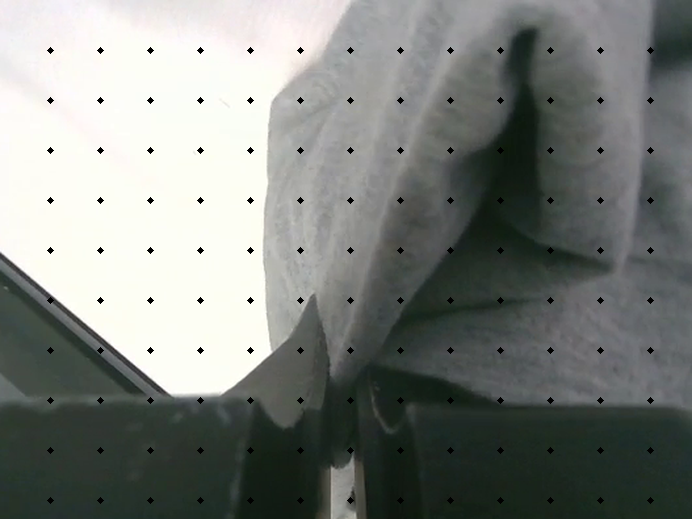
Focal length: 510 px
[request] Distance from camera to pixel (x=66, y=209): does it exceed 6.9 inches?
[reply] Yes
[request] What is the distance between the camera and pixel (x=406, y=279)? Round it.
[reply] 4 inches or so.
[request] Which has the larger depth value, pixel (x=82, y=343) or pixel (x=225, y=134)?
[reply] Pixel (x=82, y=343), it's more distant.
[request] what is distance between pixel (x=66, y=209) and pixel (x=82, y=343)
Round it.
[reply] Just about 6 inches.
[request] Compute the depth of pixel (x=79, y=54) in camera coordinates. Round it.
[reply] I'd say 13 inches.
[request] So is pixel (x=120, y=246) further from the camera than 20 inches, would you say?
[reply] No
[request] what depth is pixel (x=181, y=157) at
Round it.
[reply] It's about 13 inches away.
